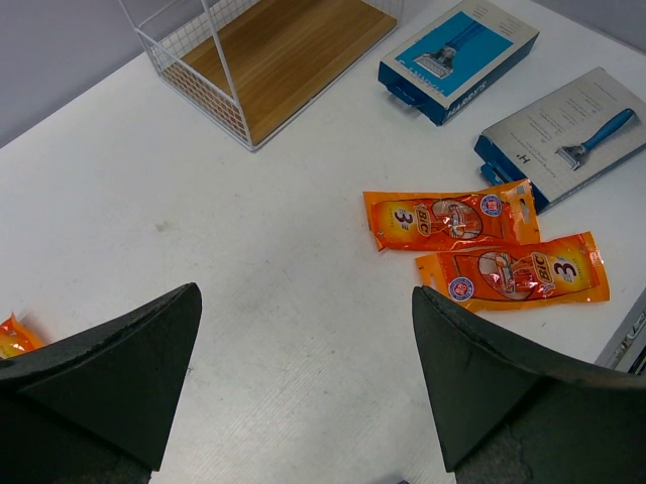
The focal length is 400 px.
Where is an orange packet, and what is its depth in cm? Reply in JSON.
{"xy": [486, 217], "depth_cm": 42.9}
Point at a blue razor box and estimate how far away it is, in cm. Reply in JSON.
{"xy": [438, 71], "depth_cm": 50.1}
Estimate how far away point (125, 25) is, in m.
0.544
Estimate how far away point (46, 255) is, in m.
0.457
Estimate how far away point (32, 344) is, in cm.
40.0
